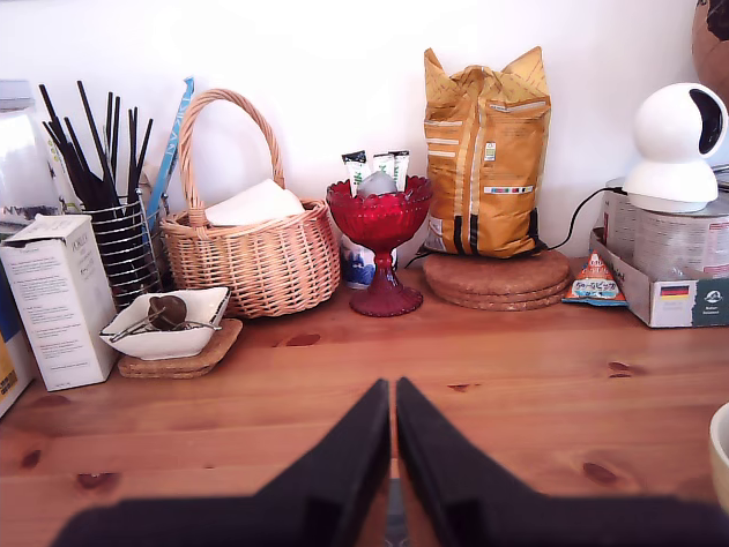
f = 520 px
Give me the range from the camera to pixel (x=224, y=294). Report lengths in cm. Digits only.
Answer: 58.9
Does the camera see the white carton at (x=61, y=298) from a shorter distance than pixel (x=269, y=466)?
Answer: nope
Is pixel (x=223, y=229) or pixel (x=587, y=181) the nearer one?
Answer: pixel (x=223, y=229)
Estimate how far from the lens pixel (x=454, y=279) is. Report lengths in cm. Digits only.
Answer: 64.1
Please tell me the depth of pixel (x=550, y=322) as seen from the camera. Report lengths in cm. Digits only.
Answer: 57.3
Guess how far pixel (x=280, y=157) is from the lens. Report lengths in cm. Digits only.
Answer: 71.5
